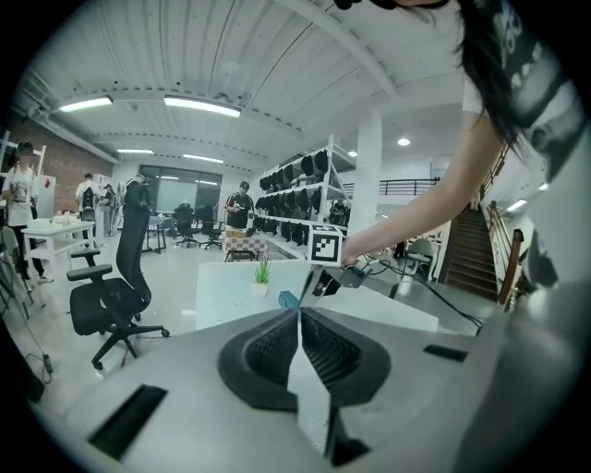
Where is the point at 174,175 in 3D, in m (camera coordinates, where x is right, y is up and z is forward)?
(-4.282, 2.109, 3.670)

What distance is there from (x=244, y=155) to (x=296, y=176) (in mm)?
2972

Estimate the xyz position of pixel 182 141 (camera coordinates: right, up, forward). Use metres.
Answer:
(-3.267, 2.698, 2.818)

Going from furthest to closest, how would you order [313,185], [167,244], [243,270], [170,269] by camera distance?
[167,244] > [170,269] > [313,185] > [243,270]

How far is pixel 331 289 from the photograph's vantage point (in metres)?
0.310

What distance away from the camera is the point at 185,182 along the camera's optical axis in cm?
392.8

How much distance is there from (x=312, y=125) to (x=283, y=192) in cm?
160.2

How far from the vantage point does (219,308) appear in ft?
1.060

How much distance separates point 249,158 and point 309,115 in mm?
2751

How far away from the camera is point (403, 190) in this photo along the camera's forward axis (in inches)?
207.82

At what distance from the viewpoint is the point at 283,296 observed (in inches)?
15.11

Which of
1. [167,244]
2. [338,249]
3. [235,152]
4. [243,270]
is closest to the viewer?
[338,249]

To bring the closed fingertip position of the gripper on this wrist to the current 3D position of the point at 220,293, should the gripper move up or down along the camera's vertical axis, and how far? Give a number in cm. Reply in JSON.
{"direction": "down", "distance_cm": 12.6}

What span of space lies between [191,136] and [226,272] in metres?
4.284

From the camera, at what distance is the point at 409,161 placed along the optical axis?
452.6 centimetres

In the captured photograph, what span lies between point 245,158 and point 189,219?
2.578 meters

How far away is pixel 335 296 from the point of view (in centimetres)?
49.1

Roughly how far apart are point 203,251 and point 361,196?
11.373 ft

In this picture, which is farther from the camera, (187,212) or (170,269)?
(187,212)

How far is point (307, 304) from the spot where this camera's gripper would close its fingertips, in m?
0.222

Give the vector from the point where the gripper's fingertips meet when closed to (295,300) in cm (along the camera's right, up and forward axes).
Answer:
(-1.2, -11.7, 24.0)

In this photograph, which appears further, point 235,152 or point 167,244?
point 235,152

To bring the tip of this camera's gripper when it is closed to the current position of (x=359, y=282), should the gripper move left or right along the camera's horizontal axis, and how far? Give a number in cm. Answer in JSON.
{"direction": "right", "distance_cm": 13.0}

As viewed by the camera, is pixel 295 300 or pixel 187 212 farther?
pixel 187 212

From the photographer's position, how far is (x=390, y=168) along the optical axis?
5335mm

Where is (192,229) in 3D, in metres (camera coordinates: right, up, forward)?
(-2.821, 0.190, 3.230)

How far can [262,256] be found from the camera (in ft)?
7.336
